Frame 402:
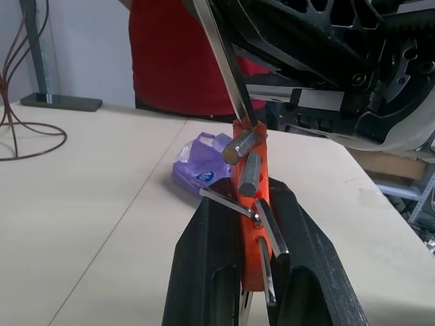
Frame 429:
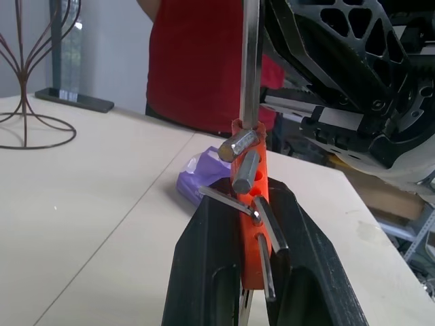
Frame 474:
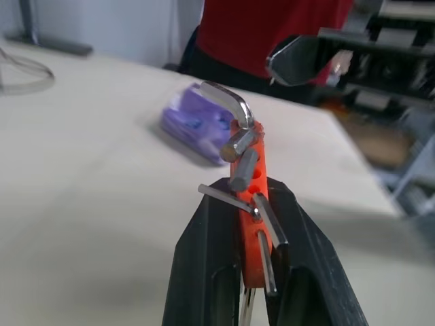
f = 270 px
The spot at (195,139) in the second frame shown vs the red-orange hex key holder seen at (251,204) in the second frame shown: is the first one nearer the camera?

no

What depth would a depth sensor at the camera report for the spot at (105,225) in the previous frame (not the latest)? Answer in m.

0.294

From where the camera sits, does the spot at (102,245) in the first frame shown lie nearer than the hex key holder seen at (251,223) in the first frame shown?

no

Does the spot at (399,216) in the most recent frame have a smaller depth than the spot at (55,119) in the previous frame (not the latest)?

yes

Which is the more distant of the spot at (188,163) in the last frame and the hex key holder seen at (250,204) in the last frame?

spot at (188,163) in the last frame

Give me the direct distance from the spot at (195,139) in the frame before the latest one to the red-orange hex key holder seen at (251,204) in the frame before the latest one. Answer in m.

0.571

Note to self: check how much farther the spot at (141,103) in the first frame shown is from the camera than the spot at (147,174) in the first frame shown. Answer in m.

0.302

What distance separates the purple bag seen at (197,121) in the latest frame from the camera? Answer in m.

0.353

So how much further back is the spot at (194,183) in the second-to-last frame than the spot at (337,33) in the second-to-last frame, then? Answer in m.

0.293

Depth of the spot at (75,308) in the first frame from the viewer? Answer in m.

0.209

